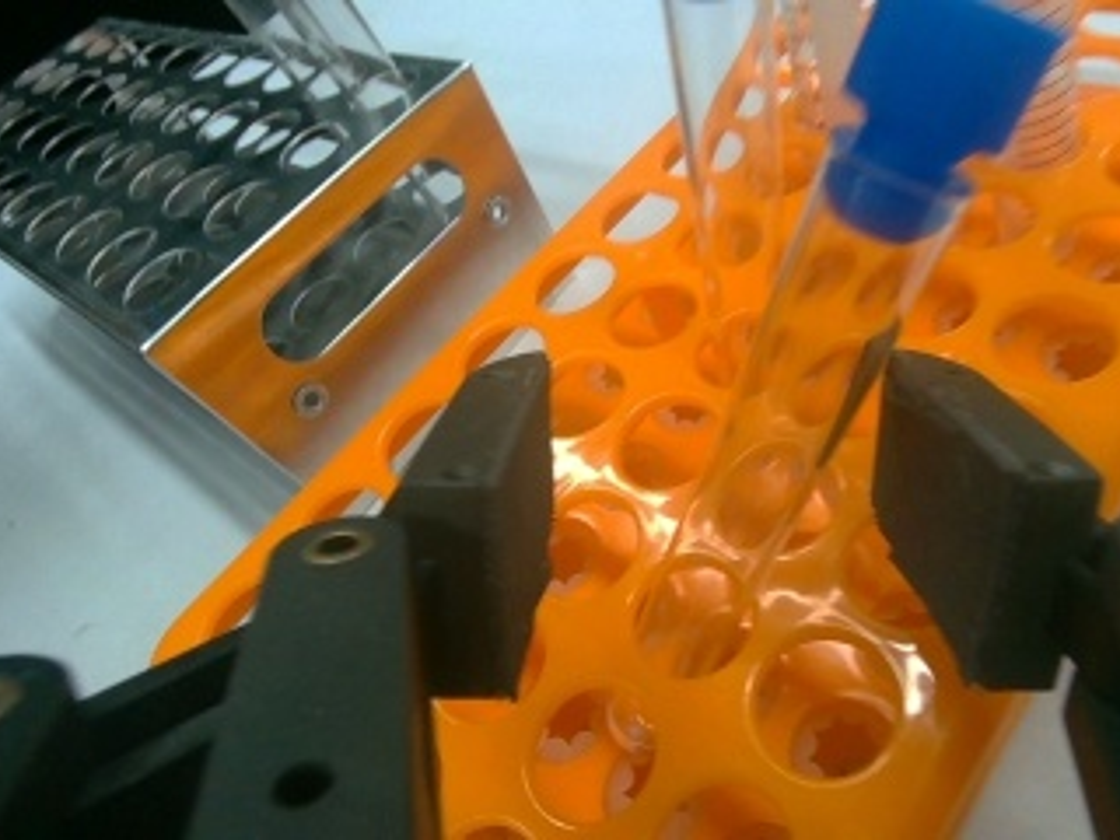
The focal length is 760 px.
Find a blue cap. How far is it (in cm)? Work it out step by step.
Pixel: (953, 57)
Endpoints: (847, 82), (998, 147)
Size in pixels = sqrt((998 - 847)^2 + (147 - 82)^2) = 164 px
Actual size: about 1.4 cm
Depth = focal length * actual size / size in pixels = 760 * 1.4 / 164 = 6.5 cm
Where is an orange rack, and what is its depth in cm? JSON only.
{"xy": [827, 736], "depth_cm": 9.7}
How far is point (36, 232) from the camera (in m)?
0.203
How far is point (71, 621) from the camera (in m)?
0.217
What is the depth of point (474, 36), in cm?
37.7
